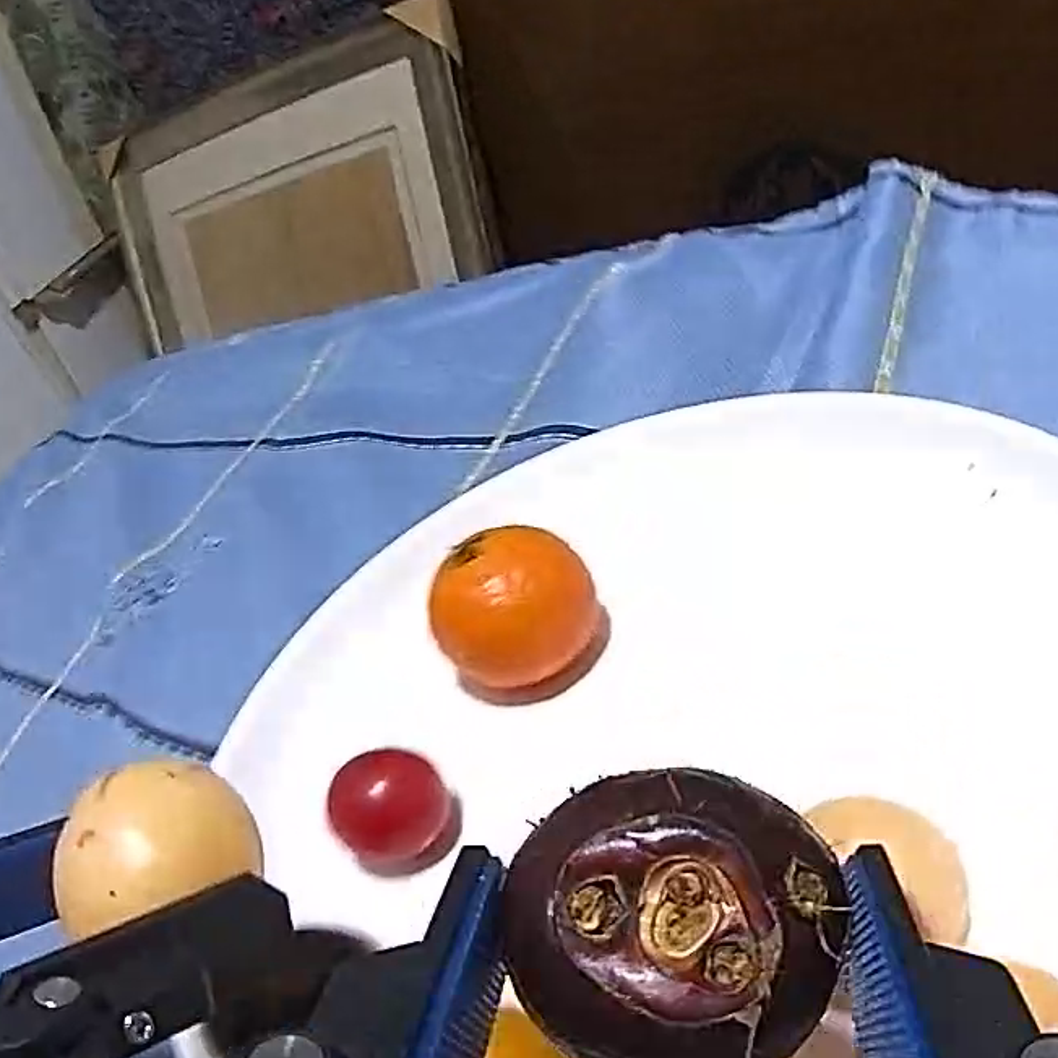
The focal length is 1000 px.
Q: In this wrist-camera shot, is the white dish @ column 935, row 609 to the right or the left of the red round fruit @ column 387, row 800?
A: Right.
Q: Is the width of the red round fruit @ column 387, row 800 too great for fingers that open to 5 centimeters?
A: No.
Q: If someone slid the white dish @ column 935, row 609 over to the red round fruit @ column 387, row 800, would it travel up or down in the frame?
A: Down.
